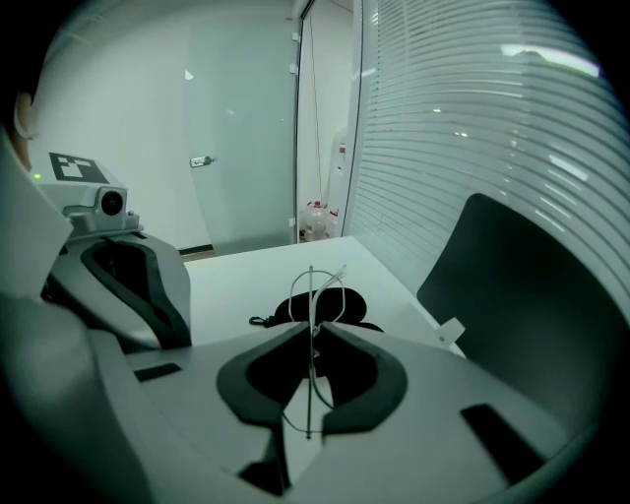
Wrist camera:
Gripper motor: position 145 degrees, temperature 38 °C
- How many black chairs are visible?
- One black chair
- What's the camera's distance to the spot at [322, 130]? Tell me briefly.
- Estimated at 124.4 centimetres.
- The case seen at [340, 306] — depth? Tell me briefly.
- 27.1 centimetres.
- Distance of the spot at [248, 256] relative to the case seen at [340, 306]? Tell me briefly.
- The distance is about 29.1 centimetres.
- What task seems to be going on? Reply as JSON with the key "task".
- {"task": "handling a pair of glasses near a black case on a white table"}
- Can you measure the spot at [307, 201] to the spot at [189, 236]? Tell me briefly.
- About 127.0 centimetres apart.
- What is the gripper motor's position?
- 145 degrees
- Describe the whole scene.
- A grey and black gripper holds a thin-framed pair of glasses above a white table, with a black case behind them. Another similar device with a camera on top is at the left. A frosted glass door, a wall with horizontal blinds and a dark chair surround the table.
